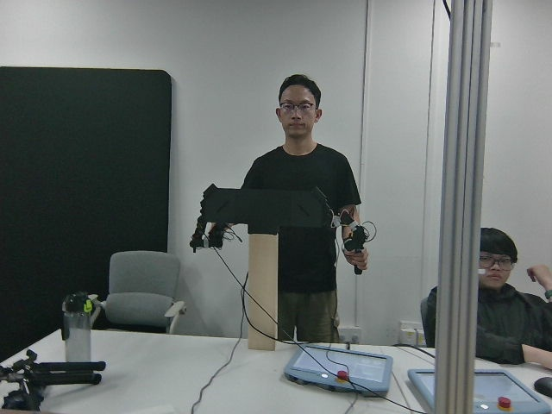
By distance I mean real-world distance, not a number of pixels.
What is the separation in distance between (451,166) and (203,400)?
83.2 cm

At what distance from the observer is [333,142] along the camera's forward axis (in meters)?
2.638

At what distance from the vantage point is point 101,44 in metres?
2.650

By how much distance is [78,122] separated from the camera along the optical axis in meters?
2.550

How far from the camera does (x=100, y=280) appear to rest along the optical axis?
256.4cm

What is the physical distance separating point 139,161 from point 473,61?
2230mm

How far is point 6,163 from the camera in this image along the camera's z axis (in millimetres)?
2553

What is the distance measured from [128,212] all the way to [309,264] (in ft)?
4.536

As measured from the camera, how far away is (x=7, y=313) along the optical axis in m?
2.581

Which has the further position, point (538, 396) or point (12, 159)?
point (12, 159)

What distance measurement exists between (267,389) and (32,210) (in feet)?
7.112

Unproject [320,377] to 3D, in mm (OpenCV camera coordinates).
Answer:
(123, 470, 1121)

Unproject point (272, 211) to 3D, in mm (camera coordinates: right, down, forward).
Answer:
(-12, 8, 1343)

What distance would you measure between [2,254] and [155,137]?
49.01 inches

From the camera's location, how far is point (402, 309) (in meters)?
2.666

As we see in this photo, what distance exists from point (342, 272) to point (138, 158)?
1.517m

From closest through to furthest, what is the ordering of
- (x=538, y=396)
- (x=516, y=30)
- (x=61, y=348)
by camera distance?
(x=538, y=396) → (x=61, y=348) → (x=516, y=30)

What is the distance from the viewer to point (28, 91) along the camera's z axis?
2.555 m

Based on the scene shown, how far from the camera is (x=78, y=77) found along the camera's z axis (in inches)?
100.55

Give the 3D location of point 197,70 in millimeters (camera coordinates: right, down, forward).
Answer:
(-517, -915, 2641)

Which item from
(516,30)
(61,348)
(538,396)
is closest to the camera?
(538,396)

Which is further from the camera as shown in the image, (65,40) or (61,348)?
(65,40)

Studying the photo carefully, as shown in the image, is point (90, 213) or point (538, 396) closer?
point (538, 396)
